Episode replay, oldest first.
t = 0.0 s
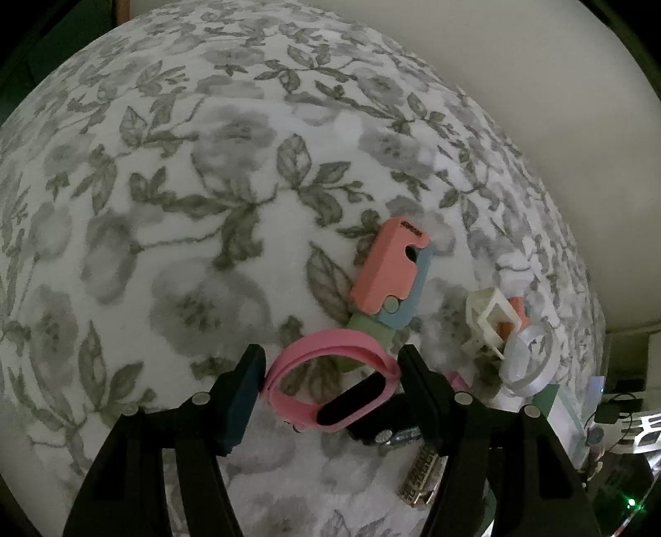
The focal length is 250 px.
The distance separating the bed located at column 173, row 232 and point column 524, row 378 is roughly 0.25 m.
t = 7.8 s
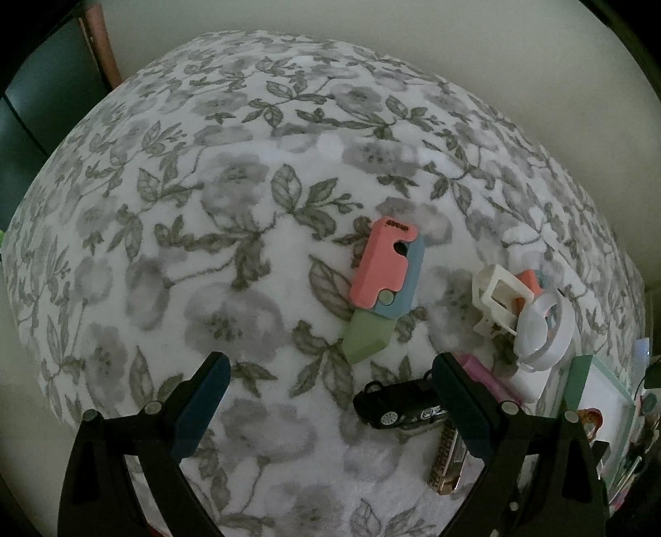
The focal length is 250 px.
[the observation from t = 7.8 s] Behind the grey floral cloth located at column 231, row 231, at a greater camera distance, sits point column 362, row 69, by 0.09 m.
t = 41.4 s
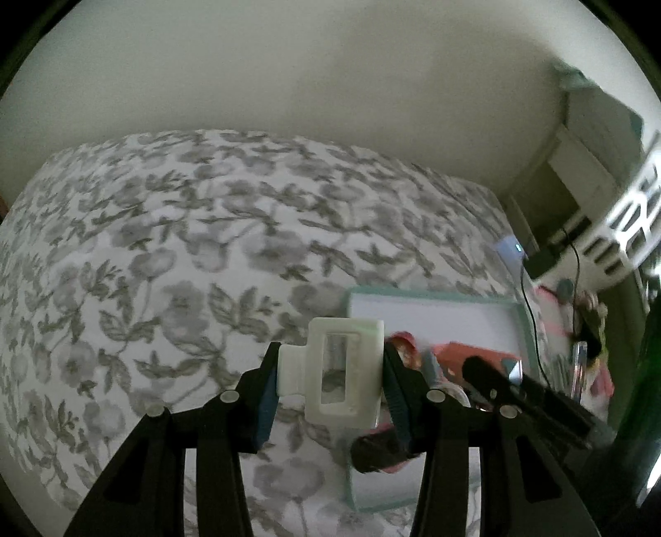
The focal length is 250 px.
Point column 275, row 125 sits 0.45 m from the camera.
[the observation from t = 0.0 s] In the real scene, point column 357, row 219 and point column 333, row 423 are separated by 0.13 m, point to point.
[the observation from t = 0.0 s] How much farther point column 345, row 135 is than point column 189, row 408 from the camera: 0.12 m.
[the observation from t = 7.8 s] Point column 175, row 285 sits 0.17 m from the camera.
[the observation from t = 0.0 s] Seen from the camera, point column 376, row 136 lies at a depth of 0.19 m.
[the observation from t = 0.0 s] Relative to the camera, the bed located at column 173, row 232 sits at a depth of 0.13 m.
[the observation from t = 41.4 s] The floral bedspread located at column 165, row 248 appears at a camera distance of 0.27 m.
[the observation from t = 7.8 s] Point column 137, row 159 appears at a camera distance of 0.20 m.
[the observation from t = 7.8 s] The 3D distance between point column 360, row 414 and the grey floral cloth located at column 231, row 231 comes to 0.16 m.
